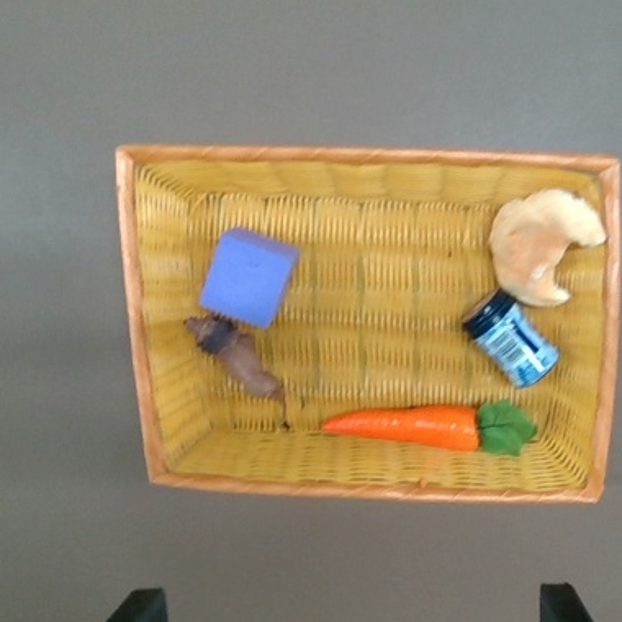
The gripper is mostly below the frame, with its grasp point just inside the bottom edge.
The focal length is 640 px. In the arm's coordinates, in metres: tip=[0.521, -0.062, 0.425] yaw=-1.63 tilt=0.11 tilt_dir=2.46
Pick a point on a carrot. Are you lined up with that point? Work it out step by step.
Carrot: pixel (498, 428)
Going straight down, the gripper lands at: (412, 333)
Offset right in the image ≈ 0.076 m
Offset up in the image ≈ -0.077 m
Image right, in the arm's axes = (cos(yaw), sin(yaw)) = (cos(-1.63), sin(-1.63)) = (-0.059, -0.998)
Image up, in the arm's axes = (-sin(yaw), cos(yaw)) = (0.998, -0.059)
Move = offset right · image right + offset up · image up = 0.076 · (-0.059, -0.998) + (-0.077) · (0.998, -0.059) = (-0.081, -0.071) m
Target = tip + move = (0.521, -0.062) + (-0.081, -0.071) = (0.440, -0.133) m
Length of the move = √((-0.081)² + (-0.071)²) = 0.108 m
Lined up (within 0.02 m)? 0.108 ≥ 0.02, so no
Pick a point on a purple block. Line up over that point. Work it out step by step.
Purple block: pixel (247, 280)
Going straight down, the gripper lands at: (412, 333)
Offset right in the image ≈ -0.129 m
Offset up in the image ≈ 0.054 m
Image right, in the arm's axes = (cos(yaw), sin(yaw)) = (cos(-1.63), sin(-1.63)) = (-0.059, -0.998)
Image up, in the arm's axes = (-sin(yaw), cos(yaw)) = (0.998, -0.059)
Move = offset right · image right + offset up · image up = -0.129 · (-0.059, -0.998) + 0.054 · (0.998, -0.059) = (0.062, 0.126) m
Target = tip + move = (0.521, -0.062) + (0.062, 0.126) = (0.583, 0.064) m
Length of the move = √(0.062² + 0.126²) = 0.140 m
Lined up before moving (within 0.02 m)? 0.140 ≥ 0.02, so no
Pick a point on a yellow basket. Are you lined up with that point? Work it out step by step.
Yellow basket: pixel (388, 223)
Going straight down, the gripper lands at: (412, 333)
Offset right in the image ≈ -0.021 m
Offset up in the image ≈ 0.098 m
Image right, in the arm's axes = (cos(yaw), sin(yaw)) = (cos(-1.63), sin(-1.63)) = (-0.059, -0.998)
Image up, in the arm's axes = (-sin(yaw), cos(yaw)) = (0.998, -0.059)
Move = offset right · image right + offset up · image up = -0.021 · (-0.059, -0.998) + 0.098 · (0.998, -0.059) = (0.099, 0.015) m
Target = tip + move = (0.521, -0.062) + (0.099, 0.015) = (0.620, -0.047) m
Length of the move = √(0.099² + 0.015²) = 0.100 m
Lined up (within 0.02 m)? 0.100 ≥ 0.02, so no
